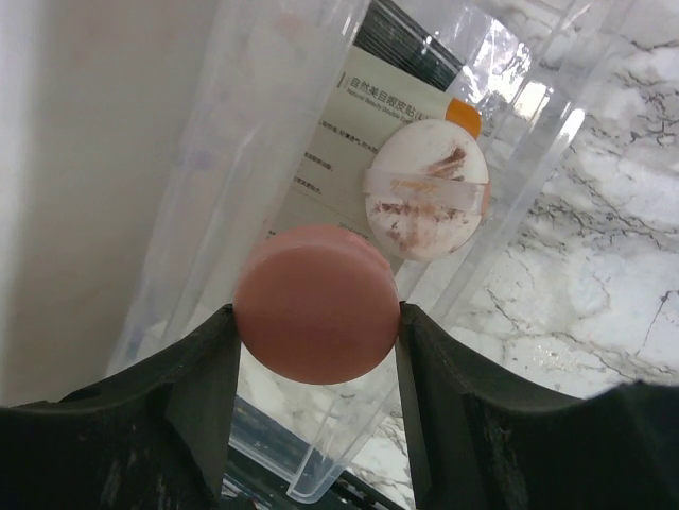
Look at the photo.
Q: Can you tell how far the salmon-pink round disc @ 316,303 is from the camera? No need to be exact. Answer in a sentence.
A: From the viewpoint of this photo, the salmon-pink round disc @ 316,303 is 5in away.
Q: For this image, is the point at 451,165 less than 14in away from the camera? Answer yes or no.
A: yes
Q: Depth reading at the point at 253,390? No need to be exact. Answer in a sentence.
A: The photo places the point at 253,390 at a depth of 14in.
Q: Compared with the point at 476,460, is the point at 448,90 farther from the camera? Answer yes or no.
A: yes
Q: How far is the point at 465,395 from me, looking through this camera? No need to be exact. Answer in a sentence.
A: The distance from the camera to the point at 465,395 is 3in.
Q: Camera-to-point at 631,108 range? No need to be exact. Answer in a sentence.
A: The estimated depth of the point at 631,108 from the camera is 8in.
